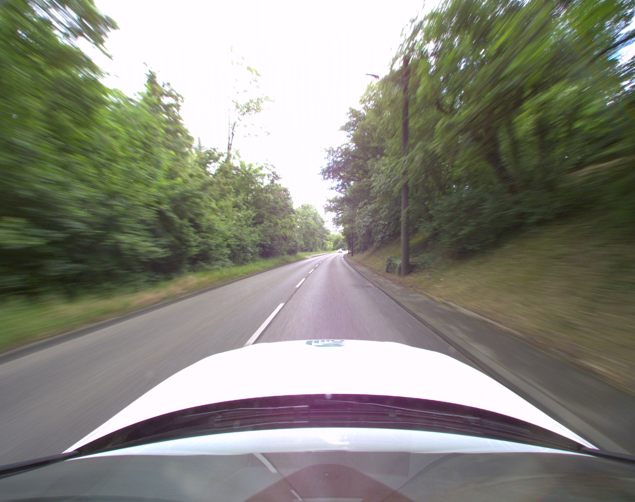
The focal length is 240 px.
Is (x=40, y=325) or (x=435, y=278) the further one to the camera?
(x=435, y=278)

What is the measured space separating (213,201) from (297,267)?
11.1 metres

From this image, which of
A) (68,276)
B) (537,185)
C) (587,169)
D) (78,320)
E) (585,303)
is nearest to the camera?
(585,303)

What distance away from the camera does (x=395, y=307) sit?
6.34 meters

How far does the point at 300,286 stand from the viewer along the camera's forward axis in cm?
1026

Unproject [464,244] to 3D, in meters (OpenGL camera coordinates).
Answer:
(5.22, 0.17, -8.70)

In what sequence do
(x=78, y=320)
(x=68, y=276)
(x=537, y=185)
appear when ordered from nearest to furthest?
(x=78, y=320) → (x=68, y=276) → (x=537, y=185)

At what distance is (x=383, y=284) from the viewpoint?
978 centimetres

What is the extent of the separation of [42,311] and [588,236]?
1100 cm

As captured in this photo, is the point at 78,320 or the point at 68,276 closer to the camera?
the point at 78,320

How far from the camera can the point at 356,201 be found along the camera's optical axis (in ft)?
85.0

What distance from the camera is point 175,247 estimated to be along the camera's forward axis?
10338 millimetres

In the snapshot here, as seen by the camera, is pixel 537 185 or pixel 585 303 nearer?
pixel 585 303

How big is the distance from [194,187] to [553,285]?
10.5 m

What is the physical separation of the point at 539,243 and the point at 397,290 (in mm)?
4015

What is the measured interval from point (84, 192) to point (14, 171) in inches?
46.2

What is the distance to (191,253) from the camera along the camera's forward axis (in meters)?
11.1

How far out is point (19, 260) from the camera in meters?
5.10

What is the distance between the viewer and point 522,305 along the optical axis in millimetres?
4764

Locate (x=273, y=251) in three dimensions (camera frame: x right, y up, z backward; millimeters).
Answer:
(-5042, -221, -24864)

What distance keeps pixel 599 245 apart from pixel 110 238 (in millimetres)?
12134

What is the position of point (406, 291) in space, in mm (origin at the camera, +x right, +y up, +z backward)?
(2764, -1371, -7804)

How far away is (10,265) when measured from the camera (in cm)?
519
